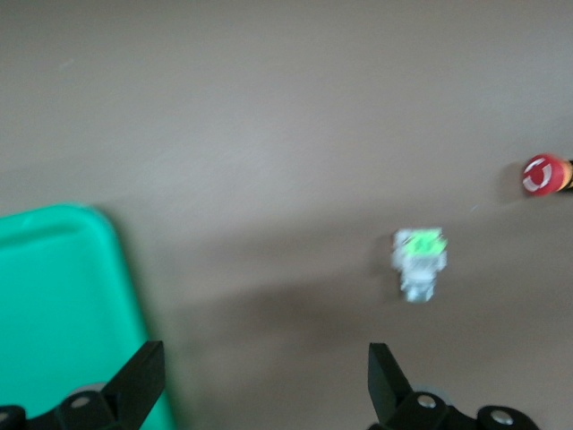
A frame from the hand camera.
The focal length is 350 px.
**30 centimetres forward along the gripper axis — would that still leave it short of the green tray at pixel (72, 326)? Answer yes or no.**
no

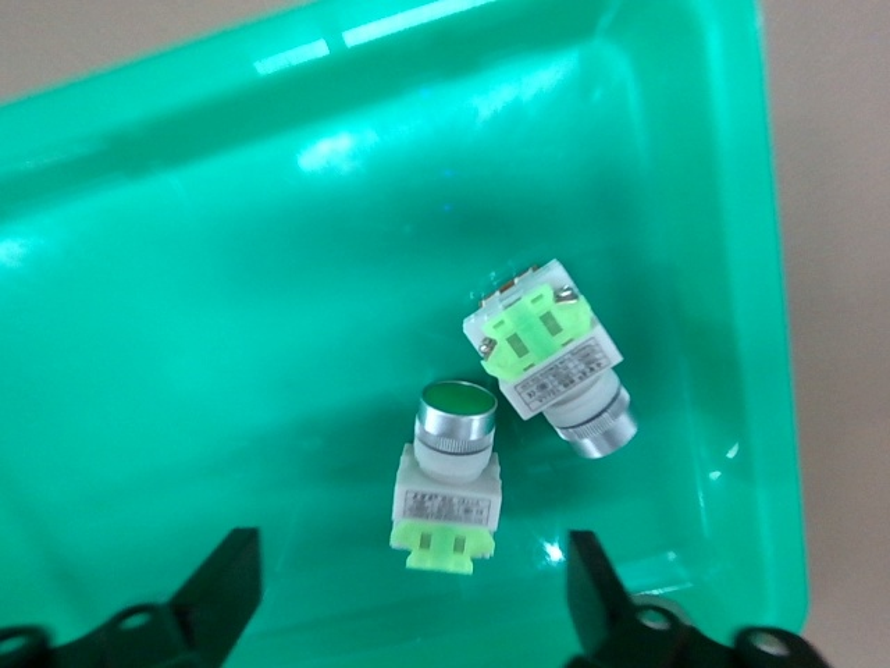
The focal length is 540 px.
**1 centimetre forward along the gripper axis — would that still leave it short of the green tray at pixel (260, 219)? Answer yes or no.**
yes

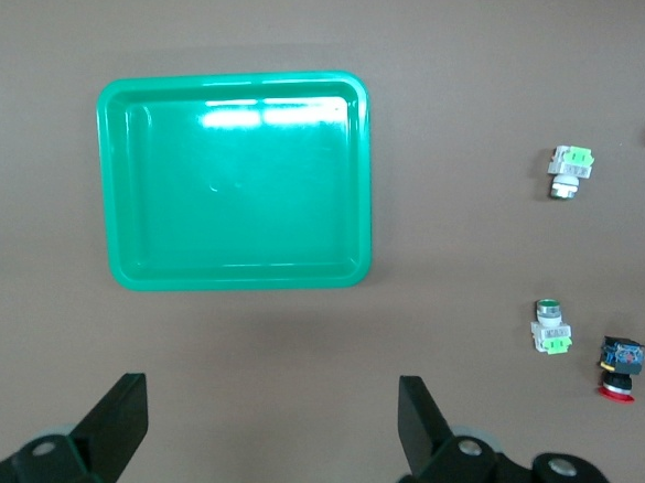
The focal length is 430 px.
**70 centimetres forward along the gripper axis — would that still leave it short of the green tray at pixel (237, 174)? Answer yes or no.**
no

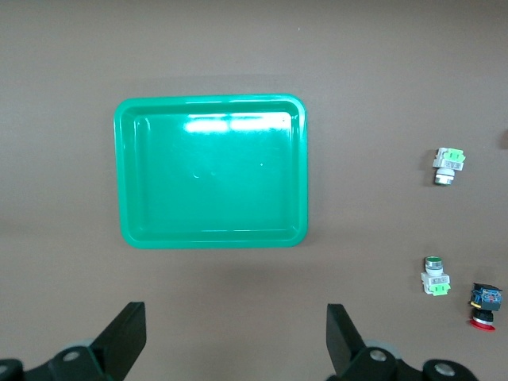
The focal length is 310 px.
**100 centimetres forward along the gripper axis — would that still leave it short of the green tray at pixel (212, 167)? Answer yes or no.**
no

